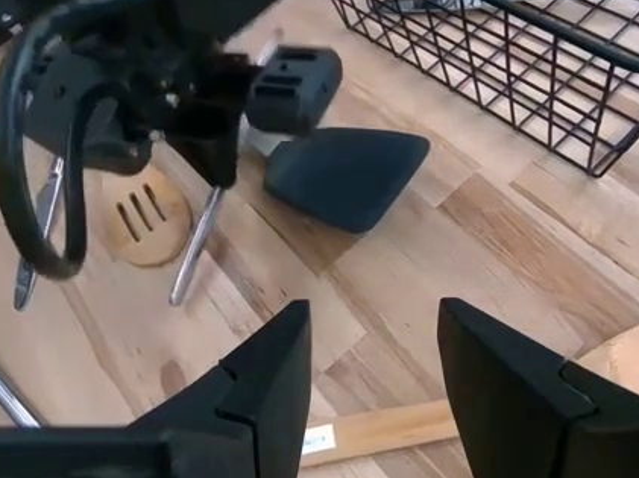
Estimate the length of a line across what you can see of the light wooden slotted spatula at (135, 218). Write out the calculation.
Actual size ≈ 6.6 cm
Edge pixels: (104, 225), (188, 207)
Size in pixels = √((188 − 104)² + (225 − 207)²) = 86 px
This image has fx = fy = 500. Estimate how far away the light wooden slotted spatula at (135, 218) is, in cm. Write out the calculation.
Distance from the camera = focal length × actual size / size in pixels = 500 × 6.6 / 86 = 38.4 cm
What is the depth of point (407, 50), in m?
0.393
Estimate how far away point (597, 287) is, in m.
0.279
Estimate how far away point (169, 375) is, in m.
0.306
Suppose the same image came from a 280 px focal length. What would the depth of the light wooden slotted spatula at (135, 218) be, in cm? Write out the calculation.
Distance from the camera = focal length × actual size / size in pixels = 280 × 6.6 / 86 = 21.5 cm
